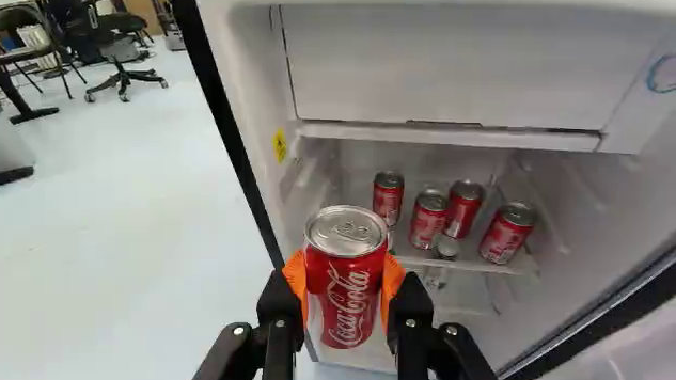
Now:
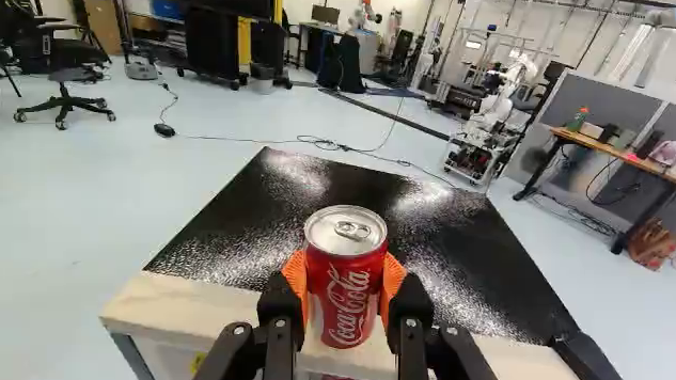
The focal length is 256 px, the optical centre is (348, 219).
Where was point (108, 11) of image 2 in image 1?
out of view
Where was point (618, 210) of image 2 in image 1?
out of view
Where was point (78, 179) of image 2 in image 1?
[148, 137]
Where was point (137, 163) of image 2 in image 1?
[193, 118]
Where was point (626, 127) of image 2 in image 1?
out of view
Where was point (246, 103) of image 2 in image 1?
hidden
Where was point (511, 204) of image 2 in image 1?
hidden
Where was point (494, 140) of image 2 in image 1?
hidden
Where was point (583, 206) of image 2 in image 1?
out of view
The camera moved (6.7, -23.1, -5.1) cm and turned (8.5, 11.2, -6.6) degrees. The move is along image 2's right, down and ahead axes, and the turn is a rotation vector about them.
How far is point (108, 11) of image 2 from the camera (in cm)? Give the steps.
Match in image 1: out of view, so can't triangulate
Depth ≈ 361.7 cm
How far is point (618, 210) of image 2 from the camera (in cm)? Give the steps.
Match in image 1: out of view, so can't triangulate
Depth ≈ 256.0 cm
